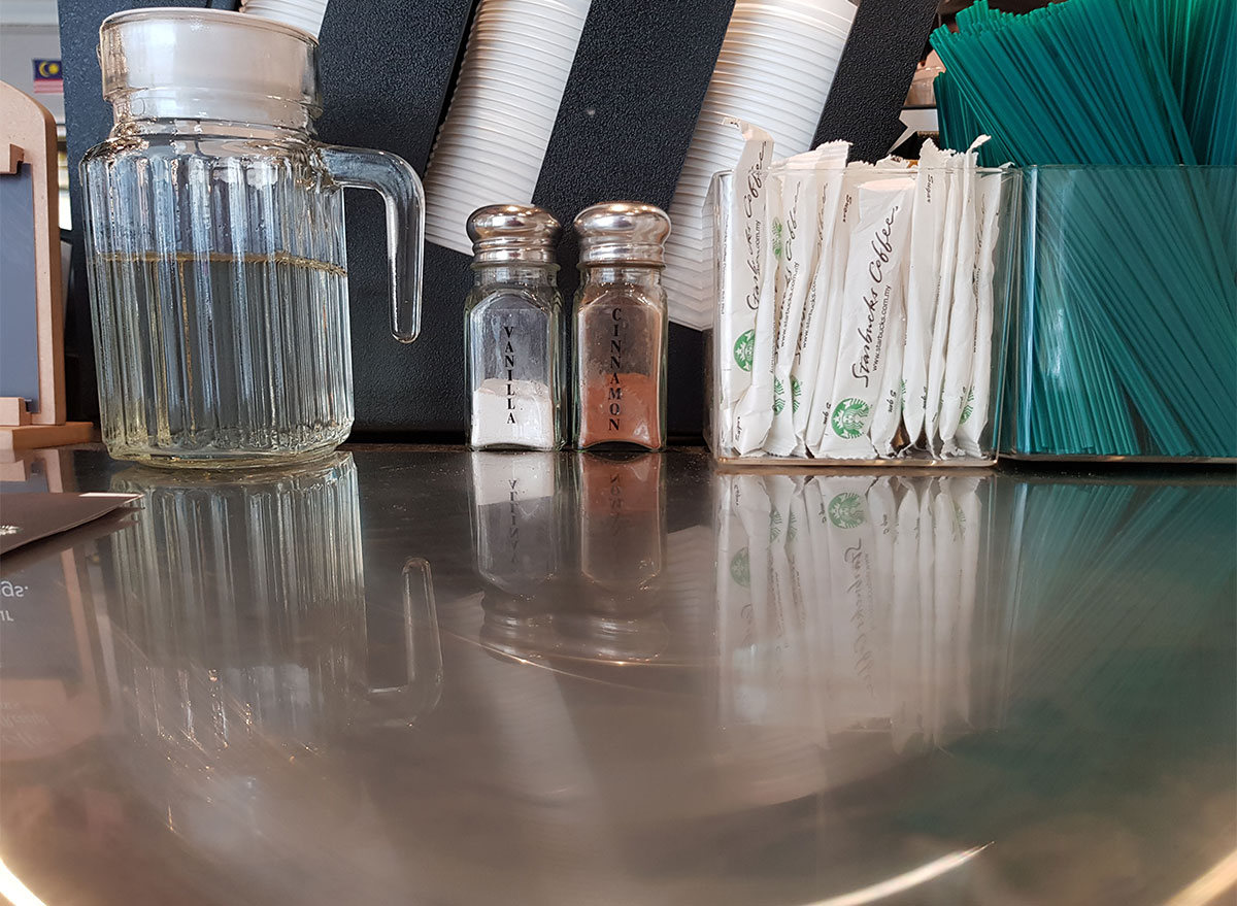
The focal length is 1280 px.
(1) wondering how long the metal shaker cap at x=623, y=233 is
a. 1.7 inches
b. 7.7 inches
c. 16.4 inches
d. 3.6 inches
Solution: a. 1.7 inches
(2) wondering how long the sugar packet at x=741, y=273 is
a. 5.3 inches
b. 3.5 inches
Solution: a. 5.3 inches
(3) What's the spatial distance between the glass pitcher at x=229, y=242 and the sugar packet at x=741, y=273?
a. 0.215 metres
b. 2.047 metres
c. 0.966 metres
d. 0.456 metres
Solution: a. 0.215 metres
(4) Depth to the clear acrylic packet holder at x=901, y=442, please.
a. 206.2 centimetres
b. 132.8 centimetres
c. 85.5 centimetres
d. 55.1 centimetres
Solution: d. 55.1 centimetres
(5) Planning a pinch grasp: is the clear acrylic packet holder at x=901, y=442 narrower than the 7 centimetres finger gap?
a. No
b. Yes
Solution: a. No
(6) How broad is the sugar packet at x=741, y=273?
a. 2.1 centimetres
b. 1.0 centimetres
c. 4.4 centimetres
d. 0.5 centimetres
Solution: a. 2.1 centimetres
